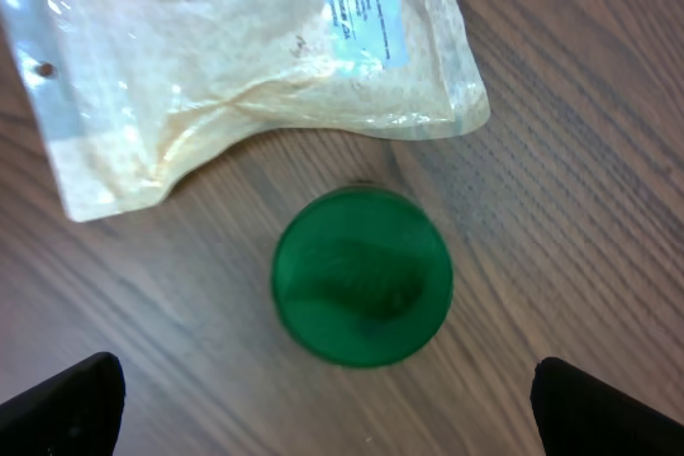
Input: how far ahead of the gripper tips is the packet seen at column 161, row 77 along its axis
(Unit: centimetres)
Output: 14.2 cm more.
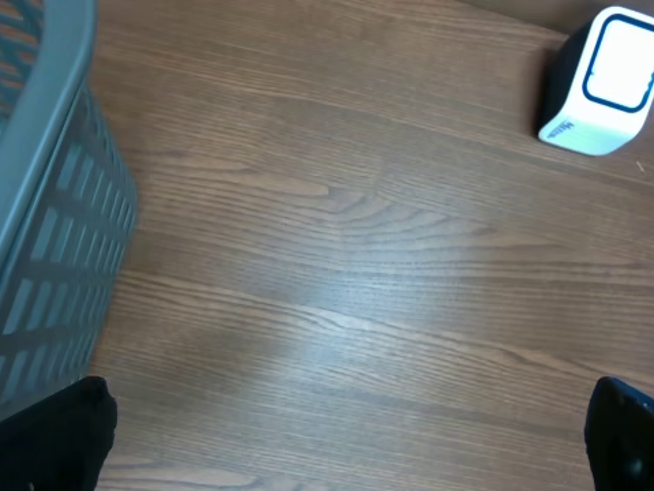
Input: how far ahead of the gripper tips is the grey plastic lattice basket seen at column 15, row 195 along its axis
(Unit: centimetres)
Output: 8.1 cm more.
